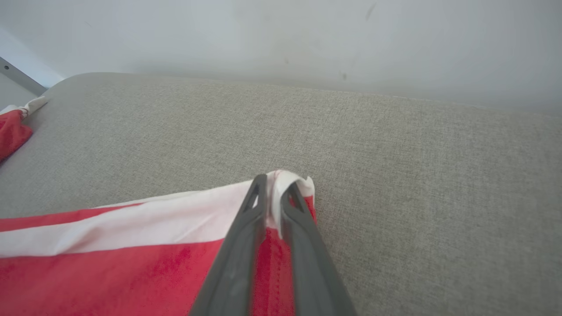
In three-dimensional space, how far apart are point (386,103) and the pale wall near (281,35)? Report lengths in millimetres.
Best guess: 203 mm.
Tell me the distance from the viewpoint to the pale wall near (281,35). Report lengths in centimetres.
Around 29 cm.
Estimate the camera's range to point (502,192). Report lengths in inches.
It's about 4 in away.
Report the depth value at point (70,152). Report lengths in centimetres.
Maybe 24 cm.
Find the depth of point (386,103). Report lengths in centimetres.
Roughly 16 cm.
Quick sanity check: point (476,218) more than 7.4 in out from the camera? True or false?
False.
